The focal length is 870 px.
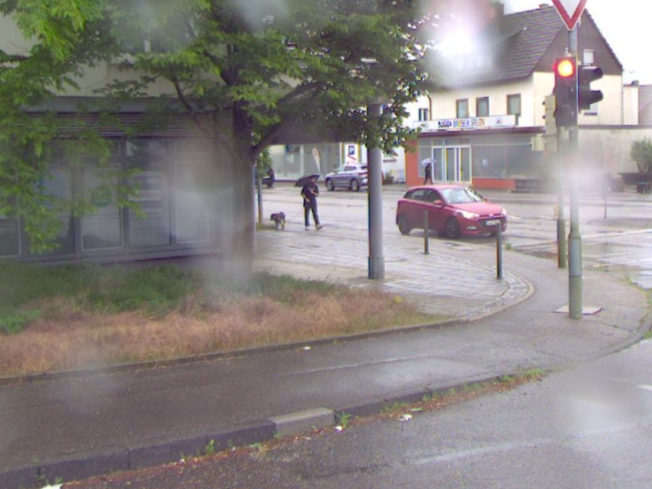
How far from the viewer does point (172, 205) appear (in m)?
13.2

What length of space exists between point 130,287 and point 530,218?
2041cm

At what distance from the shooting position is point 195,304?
831 centimetres

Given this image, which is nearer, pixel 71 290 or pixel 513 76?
pixel 71 290

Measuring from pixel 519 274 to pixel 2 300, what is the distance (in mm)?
8819

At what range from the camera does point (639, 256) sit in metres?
18.2

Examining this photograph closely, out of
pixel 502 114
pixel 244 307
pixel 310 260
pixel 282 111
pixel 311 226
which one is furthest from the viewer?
pixel 502 114

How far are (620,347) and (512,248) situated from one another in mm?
11205

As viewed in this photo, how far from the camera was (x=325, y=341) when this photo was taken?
807cm

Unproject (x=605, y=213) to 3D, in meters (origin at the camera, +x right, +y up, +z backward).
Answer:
(8.89, 0.96, -27.43)

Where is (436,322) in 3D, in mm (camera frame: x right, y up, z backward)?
(1214, -821, -9565)

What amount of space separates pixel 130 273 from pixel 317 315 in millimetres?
3046

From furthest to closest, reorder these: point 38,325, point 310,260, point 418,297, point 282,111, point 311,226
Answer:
point 311,226
point 310,260
point 418,297
point 282,111
point 38,325

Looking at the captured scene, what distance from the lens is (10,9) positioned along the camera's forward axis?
248 inches

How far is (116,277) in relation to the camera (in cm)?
1006

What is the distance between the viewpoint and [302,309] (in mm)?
8731

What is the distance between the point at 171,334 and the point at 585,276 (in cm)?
925

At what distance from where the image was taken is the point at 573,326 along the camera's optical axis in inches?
387

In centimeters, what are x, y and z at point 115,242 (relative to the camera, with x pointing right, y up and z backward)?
(-306, 3, -1268)

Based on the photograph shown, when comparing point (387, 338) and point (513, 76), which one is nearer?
point (387, 338)

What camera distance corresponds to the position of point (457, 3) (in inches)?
422

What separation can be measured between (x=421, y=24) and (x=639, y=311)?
4.42 metres

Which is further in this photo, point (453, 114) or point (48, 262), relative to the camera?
point (453, 114)
